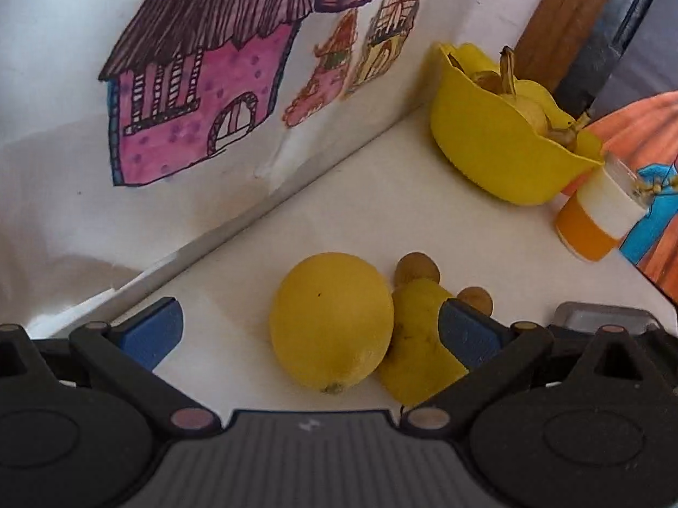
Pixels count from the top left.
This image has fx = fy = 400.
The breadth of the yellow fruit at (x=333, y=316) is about 50mm.
